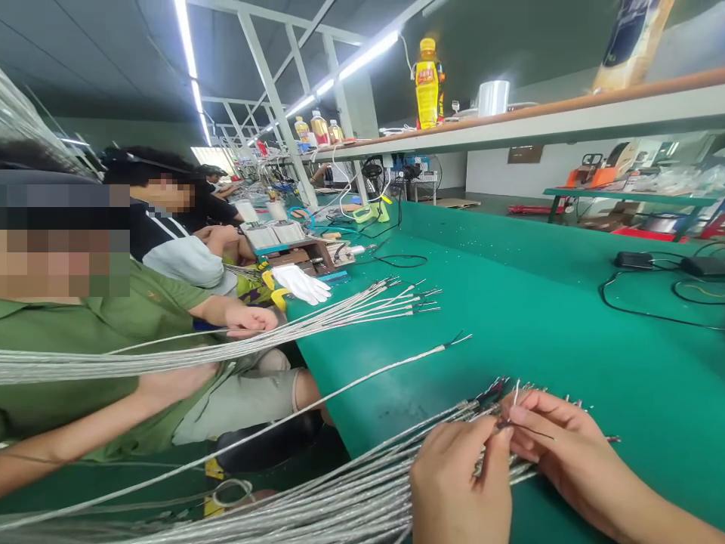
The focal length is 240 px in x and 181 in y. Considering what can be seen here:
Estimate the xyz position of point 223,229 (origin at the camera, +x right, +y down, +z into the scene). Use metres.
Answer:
(-0.558, -0.239, 1.233)

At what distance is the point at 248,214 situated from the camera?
0.596m

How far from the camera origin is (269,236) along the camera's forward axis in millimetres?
625

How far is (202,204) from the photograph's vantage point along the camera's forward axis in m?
1.305

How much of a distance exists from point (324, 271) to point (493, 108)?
598 millimetres

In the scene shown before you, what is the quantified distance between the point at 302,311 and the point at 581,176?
2.684m

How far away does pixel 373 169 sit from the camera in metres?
2.032

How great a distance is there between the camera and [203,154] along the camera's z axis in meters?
7.281

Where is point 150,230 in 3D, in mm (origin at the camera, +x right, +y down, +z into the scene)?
(-629, -176, 974)

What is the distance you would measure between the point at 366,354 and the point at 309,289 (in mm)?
277

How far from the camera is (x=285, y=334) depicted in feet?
1.645

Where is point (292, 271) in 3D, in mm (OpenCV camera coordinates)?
(-152, -1, 636)

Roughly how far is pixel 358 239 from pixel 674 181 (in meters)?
2.546

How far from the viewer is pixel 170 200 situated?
103.0 centimetres

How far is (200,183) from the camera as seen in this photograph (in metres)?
1.198

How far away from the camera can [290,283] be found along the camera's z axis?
2.001 feet

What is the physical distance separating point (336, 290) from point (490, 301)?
0.378 meters

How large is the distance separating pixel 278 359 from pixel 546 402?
0.879 m
